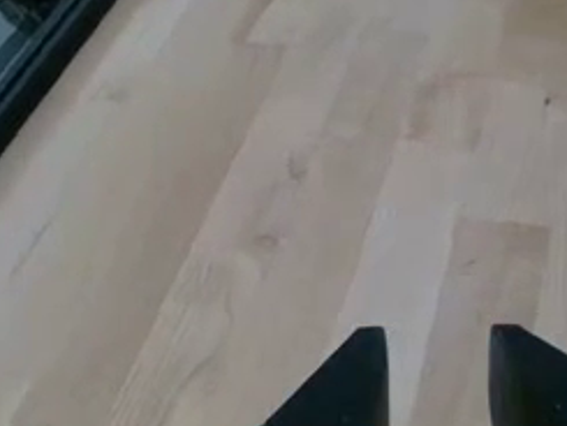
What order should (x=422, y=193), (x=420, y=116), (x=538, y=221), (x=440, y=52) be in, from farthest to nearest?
(x=440, y=52) → (x=420, y=116) → (x=422, y=193) → (x=538, y=221)

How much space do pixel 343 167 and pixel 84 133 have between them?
0.582 feet

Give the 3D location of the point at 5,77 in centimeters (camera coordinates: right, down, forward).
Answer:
(-18.5, -9.1, 52.5)

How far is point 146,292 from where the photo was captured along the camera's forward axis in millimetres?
405

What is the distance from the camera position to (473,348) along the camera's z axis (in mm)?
343

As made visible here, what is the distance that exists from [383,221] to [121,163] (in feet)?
0.563

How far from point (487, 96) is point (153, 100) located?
217 mm

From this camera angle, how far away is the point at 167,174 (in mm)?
459

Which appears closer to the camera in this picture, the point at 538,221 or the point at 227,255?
the point at 538,221

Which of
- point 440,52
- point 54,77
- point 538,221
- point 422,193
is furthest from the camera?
point 54,77

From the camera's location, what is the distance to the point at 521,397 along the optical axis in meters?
0.085

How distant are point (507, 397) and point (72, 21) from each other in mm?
526

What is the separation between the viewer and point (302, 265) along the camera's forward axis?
1.297 feet

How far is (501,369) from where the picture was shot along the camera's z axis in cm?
9.5

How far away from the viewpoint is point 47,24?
56.1 cm

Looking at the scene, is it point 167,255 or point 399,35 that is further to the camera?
point 399,35

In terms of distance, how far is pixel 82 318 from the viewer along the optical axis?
403mm

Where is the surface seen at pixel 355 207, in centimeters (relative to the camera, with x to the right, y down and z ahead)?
(4.0, -0.3, 41.2)

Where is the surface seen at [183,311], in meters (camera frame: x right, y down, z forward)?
(-0.050, 0.050, 0.392)

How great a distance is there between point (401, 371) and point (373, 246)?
74mm

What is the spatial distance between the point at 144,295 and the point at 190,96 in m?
0.155

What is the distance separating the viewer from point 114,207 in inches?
17.74

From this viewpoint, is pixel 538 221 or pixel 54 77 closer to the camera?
pixel 538 221
